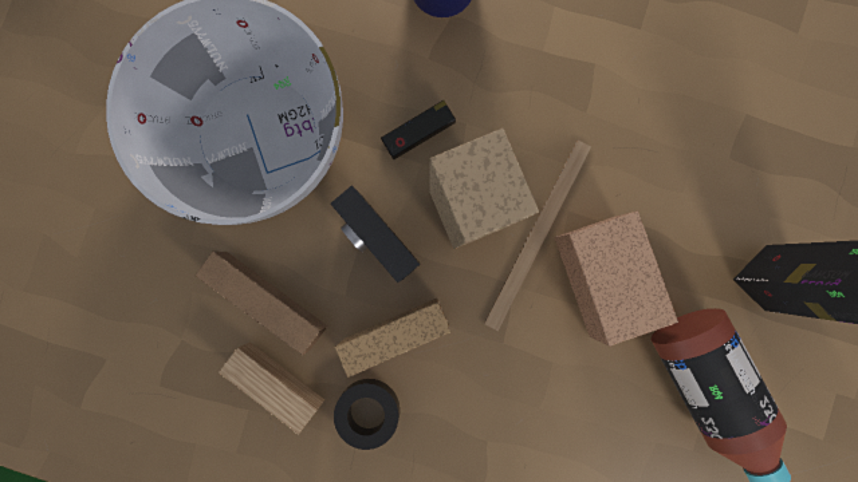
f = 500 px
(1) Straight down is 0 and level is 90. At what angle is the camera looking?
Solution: 2 degrees
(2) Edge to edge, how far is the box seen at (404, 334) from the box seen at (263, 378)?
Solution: 4.1 cm
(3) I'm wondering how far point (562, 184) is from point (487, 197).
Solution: 16.7 cm
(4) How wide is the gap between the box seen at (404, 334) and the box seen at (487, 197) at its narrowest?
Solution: 4.6 cm
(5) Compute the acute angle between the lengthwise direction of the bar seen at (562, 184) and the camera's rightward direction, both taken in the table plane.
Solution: 63 degrees
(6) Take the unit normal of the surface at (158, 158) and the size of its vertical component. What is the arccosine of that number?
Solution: 66 degrees
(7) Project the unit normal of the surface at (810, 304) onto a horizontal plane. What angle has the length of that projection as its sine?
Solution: 90 degrees
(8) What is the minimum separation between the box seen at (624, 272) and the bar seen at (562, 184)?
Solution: 0.8 cm
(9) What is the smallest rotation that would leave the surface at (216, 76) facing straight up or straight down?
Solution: 49 degrees
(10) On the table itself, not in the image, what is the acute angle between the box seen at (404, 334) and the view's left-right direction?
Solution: 24 degrees
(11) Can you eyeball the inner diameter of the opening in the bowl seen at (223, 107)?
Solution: 17.0 cm
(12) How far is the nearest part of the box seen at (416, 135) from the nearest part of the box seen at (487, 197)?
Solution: 4.1 cm
